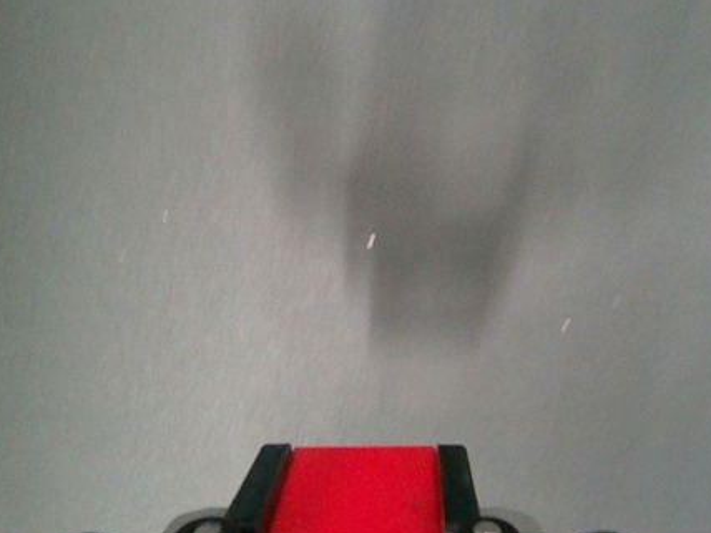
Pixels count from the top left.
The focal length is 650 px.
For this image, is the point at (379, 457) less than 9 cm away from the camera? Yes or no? No
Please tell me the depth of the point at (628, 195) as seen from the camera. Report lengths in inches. ~7.6 in
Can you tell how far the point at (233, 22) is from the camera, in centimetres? ~18.2 cm
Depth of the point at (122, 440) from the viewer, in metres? ~0.232 m
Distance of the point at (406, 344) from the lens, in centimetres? ~21.5 cm
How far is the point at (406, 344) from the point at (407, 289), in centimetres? ~2.0 cm
